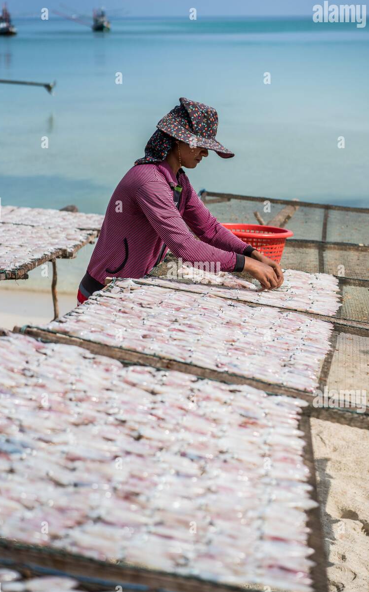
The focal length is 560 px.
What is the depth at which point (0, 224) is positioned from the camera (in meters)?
6.34

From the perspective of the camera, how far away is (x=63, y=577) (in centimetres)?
162

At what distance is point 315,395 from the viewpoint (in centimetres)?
234

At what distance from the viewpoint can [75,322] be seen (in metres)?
2.86

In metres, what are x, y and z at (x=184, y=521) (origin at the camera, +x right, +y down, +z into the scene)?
(0.00, 0.69, 1.72)

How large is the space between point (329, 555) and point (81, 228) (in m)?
4.34

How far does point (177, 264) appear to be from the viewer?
4430mm

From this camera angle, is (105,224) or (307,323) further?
(105,224)

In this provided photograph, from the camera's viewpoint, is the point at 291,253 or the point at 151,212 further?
the point at 291,253

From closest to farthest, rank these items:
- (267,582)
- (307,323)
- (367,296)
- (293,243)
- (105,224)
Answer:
(267,582) < (307,323) < (105,224) < (367,296) < (293,243)

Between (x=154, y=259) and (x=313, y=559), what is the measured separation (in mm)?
2702

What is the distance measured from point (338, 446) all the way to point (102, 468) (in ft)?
11.0

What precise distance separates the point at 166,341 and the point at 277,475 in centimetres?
99

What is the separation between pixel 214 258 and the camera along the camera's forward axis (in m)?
3.58

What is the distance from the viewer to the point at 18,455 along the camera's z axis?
1921 millimetres

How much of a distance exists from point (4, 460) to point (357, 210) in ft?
21.5

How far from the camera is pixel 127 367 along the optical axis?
2437 millimetres

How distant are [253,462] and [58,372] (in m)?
0.89

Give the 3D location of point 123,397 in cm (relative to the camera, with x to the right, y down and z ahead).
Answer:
(-24, 40, 223)

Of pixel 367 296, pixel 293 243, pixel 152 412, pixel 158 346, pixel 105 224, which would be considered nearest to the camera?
pixel 152 412

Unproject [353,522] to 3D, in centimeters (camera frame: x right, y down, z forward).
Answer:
(115, 154, 381)

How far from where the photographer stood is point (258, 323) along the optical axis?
3.15 metres

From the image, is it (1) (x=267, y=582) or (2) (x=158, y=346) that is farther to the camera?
(2) (x=158, y=346)
